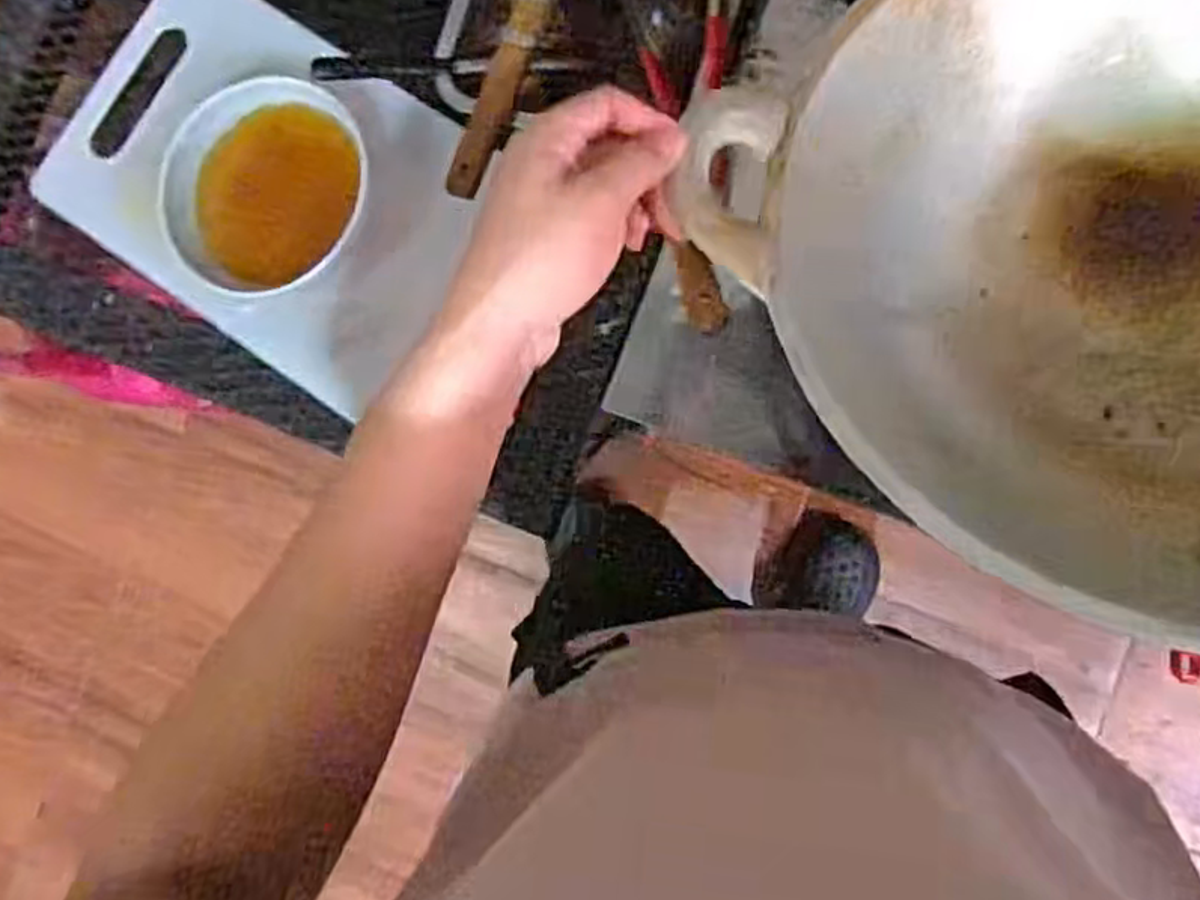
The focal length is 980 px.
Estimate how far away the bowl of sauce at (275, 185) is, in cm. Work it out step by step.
Endpoints: (262, 76), (262, 295)
Real size ≈ 17.6 cm
Size in the image = 295 - 76 = 219 px
Distance from the camera = focal length × real size / size in the image = 980 × 17.6 / 219 = 78.8 cm
